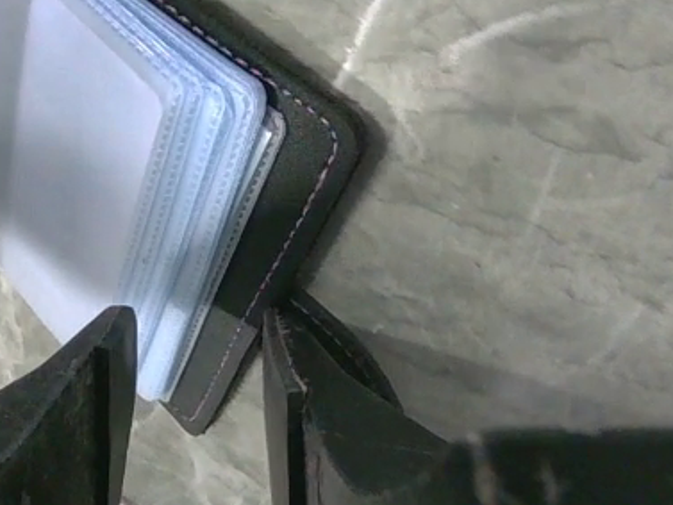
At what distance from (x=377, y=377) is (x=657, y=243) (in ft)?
0.188

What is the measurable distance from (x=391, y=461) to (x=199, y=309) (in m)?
0.086

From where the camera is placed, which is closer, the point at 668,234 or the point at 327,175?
the point at 668,234

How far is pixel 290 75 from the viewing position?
0.120m

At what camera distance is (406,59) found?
0.111 m

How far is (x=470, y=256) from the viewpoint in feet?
0.398

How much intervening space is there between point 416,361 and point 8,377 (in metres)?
0.171

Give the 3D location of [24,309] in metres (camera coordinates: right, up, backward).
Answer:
(-0.094, -0.017, -0.222)

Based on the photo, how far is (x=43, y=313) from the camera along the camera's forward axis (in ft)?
0.603

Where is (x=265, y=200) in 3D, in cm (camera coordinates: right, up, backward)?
(-1.3, 0.9, -13.3)

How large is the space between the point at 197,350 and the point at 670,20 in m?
0.110

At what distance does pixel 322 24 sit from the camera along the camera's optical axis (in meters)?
0.116

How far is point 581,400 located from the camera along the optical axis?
0.402ft

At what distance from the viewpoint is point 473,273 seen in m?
0.123

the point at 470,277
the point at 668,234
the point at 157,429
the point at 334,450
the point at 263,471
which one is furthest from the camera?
the point at 157,429

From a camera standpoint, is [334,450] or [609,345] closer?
[334,450]

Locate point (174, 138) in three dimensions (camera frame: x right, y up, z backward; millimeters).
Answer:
(-27, 19, -127)

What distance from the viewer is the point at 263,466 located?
0.182 meters

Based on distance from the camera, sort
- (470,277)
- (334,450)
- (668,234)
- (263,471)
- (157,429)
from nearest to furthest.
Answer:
(334,450)
(668,234)
(470,277)
(263,471)
(157,429)

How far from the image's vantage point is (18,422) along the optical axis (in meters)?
0.085

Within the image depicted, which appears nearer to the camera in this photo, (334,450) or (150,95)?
(334,450)

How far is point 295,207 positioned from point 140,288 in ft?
0.145

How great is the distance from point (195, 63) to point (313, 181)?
1.06 inches
